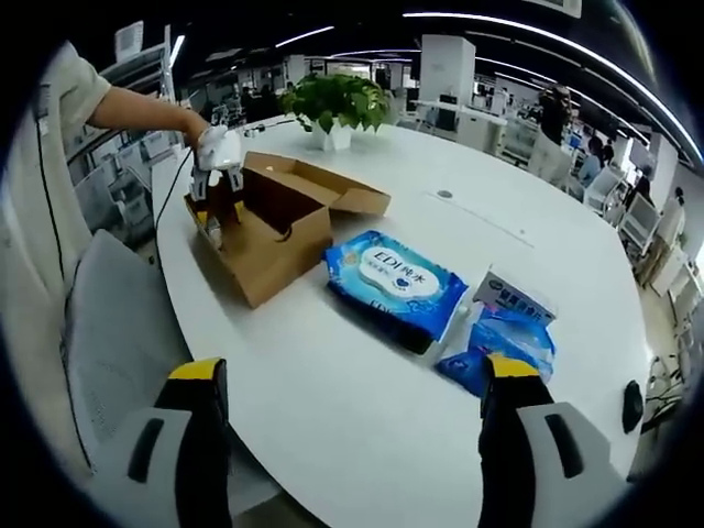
Measured across, the wipes pack at pixel (x=409, y=296) comes to 11cm.
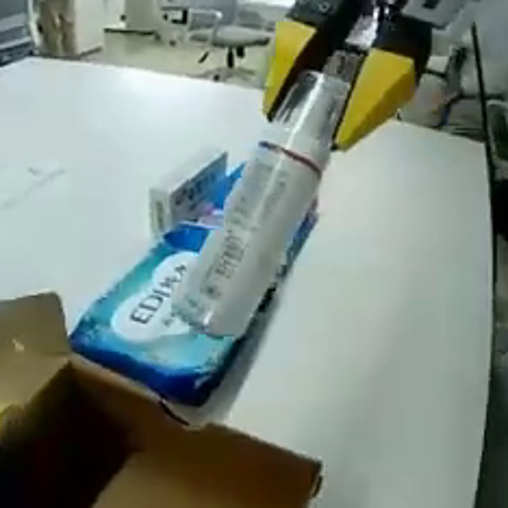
Measured across, the white bottle comes to 3cm.
